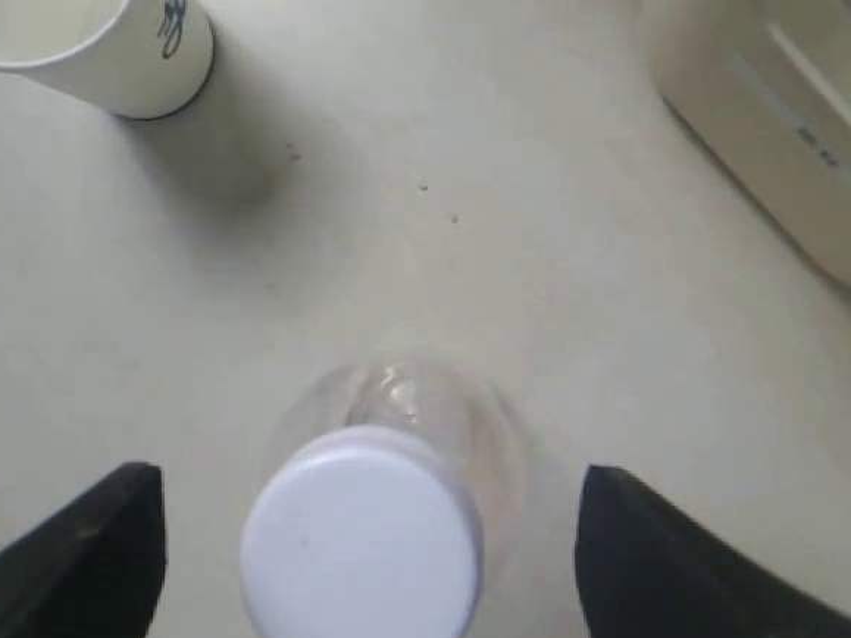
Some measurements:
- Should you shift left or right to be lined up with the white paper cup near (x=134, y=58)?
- For the white paper cup near (x=134, y=58), it's left.
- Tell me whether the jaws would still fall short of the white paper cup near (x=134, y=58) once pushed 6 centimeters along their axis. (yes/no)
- Yes
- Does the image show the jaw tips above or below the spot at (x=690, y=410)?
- In the image, the jaw tips are below the spot at (x=690, y=410).
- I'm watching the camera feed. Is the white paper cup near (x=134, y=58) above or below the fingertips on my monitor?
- In the photo, the white paper cup near (x=134, y=58) is above the fingertips.
